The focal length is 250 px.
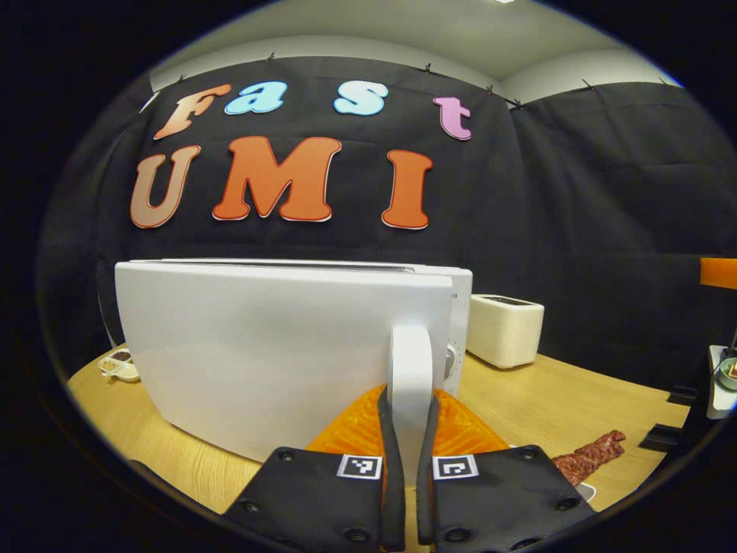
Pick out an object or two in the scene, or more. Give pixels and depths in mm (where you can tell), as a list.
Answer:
- microwave (279, 346): 135 mm
- reddish strip (591, 455)

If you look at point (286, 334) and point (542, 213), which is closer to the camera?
point (286, 334)

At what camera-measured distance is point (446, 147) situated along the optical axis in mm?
756

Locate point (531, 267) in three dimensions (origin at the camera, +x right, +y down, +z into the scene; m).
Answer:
(0.569, -0.038, 0.725)

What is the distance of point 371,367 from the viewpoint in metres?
0.136

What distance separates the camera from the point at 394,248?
29.17 inches

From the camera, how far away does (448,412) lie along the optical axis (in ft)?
0.316

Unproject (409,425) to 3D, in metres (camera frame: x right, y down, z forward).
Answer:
(0.018, 0.088, 0.105)

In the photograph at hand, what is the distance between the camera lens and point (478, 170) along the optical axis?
2.584 feet

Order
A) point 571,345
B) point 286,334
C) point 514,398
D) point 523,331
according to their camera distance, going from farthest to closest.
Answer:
point 571,345, point 523,331, point 514,398, point 286,334

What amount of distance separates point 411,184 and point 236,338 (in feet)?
2.434

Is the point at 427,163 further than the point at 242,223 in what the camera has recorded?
Yes

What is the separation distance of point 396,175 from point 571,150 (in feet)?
2.636

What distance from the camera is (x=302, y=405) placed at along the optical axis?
13.6 cm

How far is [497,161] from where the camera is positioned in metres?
0.792

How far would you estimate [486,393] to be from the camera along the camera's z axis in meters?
0.300

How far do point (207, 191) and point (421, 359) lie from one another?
2.683ft

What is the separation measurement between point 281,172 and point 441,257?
1.947 ft
